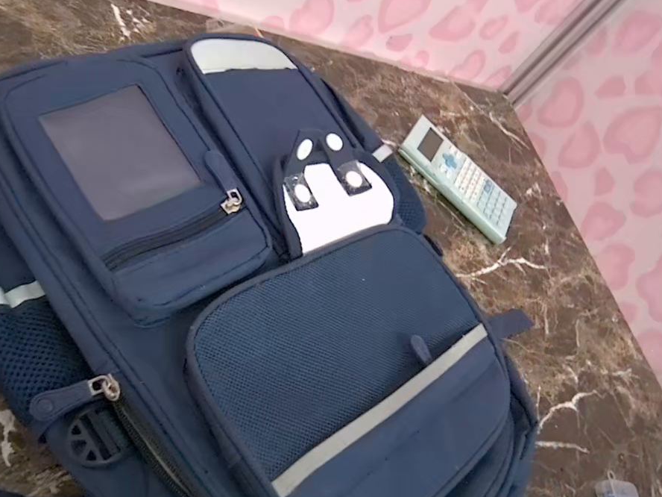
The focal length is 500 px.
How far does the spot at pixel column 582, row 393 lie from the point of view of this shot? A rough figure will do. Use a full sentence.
The spot at pixel column 582, row 393 lies at roughly 23 in from the camera.
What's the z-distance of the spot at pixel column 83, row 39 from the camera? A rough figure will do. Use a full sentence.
The z-distance from the camera to the spot at pixel column 83, row 39 is 18 in.
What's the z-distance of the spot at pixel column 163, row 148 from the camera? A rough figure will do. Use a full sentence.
Judging by eye, the spot at pixel column 163, row 148 is 13 in from the camera.
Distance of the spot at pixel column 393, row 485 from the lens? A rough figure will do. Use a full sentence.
The z-distance from the camera to the spot at pixel column 393, row 485 is 11 in.
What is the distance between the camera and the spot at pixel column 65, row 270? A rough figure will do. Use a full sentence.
Along the camera's viewing axis, the spot at pixel column 65, row 270 is 10 in out.
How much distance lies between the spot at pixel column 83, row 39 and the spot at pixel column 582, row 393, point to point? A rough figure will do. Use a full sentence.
The vector from the spot at pixel column 83, row 39 to the spot at pixel column 582, row 393 has a length of 24 in.
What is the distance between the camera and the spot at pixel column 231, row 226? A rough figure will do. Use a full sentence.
In camera coordinates, the spot at pixel column 231, row 226 has a depth of 12 in.
